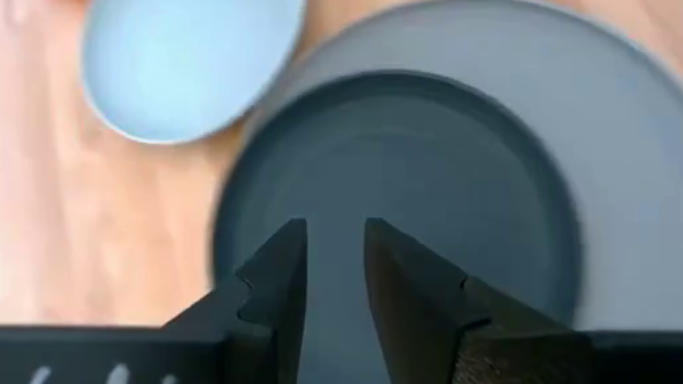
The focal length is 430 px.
* **the grey plate at (393,146) side relative to gripper (left/right):** right
* **the grey plate at (393,146) forward offset from the jaw tips along the gripper's axis:** 14.9 cm
